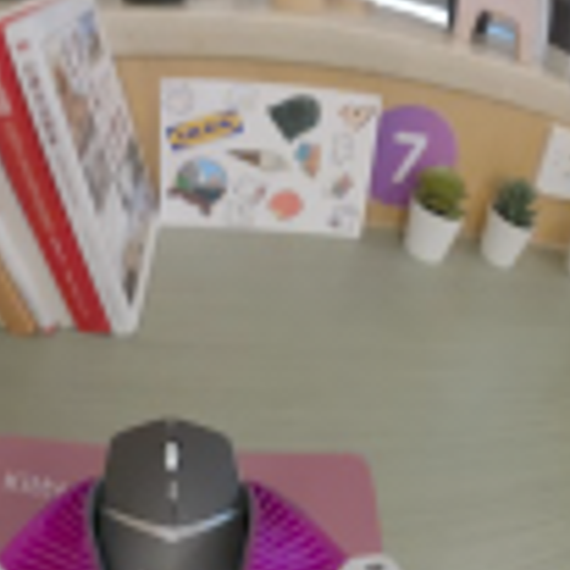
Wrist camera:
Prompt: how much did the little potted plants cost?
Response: can't tell from the photo

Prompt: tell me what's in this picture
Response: a greenish desk with some leaning books, a sheet of stickers, two small potted plants, a purple circle with a number on it, and a dark computer mouse between purple gripper fingers over a pink mat.

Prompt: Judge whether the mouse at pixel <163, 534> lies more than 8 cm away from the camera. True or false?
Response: true

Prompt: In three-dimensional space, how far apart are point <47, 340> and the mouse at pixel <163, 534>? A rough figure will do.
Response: They're about 29 cm apart.

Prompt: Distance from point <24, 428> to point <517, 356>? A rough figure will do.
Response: Close to 42 cm.

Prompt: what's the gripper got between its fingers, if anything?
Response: a dark grey computer mouse

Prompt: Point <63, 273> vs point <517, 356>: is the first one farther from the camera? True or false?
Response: false

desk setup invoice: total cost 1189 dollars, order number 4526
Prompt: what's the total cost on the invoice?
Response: 1189 dollars

